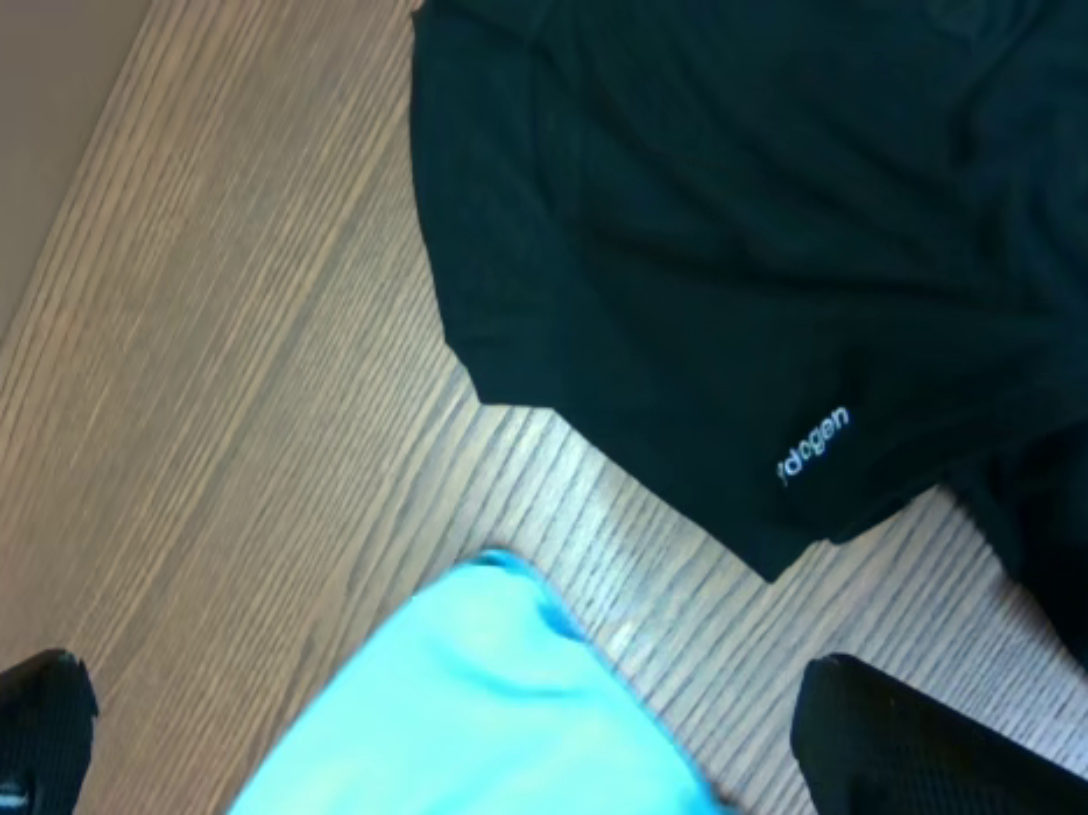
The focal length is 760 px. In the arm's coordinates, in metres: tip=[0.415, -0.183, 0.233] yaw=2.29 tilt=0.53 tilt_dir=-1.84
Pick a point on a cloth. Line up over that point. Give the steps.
Cloth: pixel (478, 734)
Spot straight below the gripper: (618, 503)
Error right in the image ≈ -0.060 m
Error up in the image ≈ -0.107 m
Image right, in the arm's axes = (cos(yaw), sin(yaw)) = (cos(2.29), sin(2.29)) = (-0.659, 0.752)
Image up, in the arm's axes = (-sin(yaw), cos(yaw)) = (-0.752, -0.659)
Move = error right × image right + error up × image up = -0.060 × (-0.659, 0.752) + (-0.107) × (-0.752, -0.659) = (0.120, 0.025) m
New position = tip + move = (0.415, -0.183) + (0.120, 0.025) = (0.535, -0.158) m
Distance to move = √(0.120² + 0.025²) = 0.123 m
Already lined up (within 0.02 m)? 0.123 ≥ 0.02, so no
